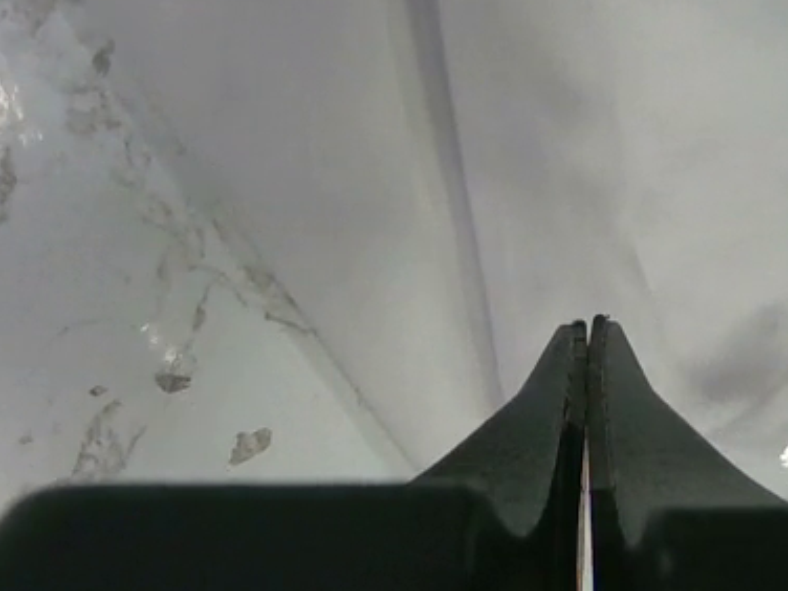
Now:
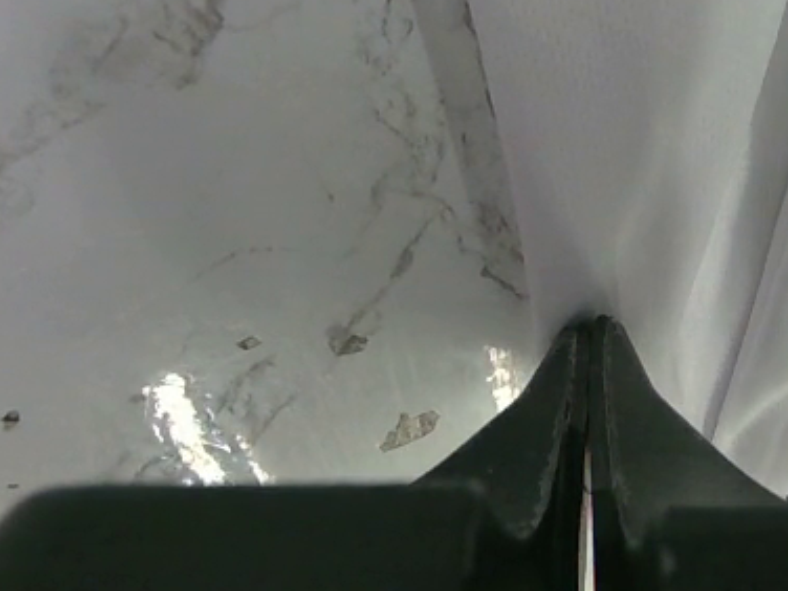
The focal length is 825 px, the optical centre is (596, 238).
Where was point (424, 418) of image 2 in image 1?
[259, 435]
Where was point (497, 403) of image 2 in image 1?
[318, 417]
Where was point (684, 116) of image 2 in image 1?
[386, 178]
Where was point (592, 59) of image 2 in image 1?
[291, 153]
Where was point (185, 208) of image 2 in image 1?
[23, 301]
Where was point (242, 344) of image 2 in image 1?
[92, 392]
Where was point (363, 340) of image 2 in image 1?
[187, 379]
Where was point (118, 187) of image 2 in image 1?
out of view
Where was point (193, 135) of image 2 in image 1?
[16, 252]
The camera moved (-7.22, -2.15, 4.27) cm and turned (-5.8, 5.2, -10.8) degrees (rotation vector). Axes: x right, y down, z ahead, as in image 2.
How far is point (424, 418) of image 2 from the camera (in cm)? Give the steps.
Match in image 1: (259, 435)
Lens distortion: small
Without the rotation = (259, 435) rotated by (5.8, -5.2, 10.8) degrees = (150, 280)
Disparity in x = 150 − 424 = -274 px
Pixels from centre = 150 − 596 = -446 px
Depth = (focal length × move right − pixels from centre × move ahead) ÷ disparity = (825 × (-7.22) − (-446) × 4.27) ÷ (-274) = (-5956.5 − (-1904.42)) ÷ (-274) = -4052.08 ÷ (-274) = 14.8 cm
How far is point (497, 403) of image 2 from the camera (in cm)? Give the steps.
Match in image 1: (318, 417)
Lens distortion: small
Without the rotation = (318, 417) rotated by (5.8, -5.2, 10.8) degrees = (215, 273)
Disparity in x = 215 − 497 = -282 px
Pixels from centre = 215 − 596 = -381 px
Depth = (focal length × move right − pixels from centre × move ahead) ÷ disparity = (825 × (-7.22) − (-381) × 4.27) ÷ (-282) = (-5956.5 − (-1626.87)) ÷ (-282) = -4329.63 ÷ (-282) = 15.4 cm
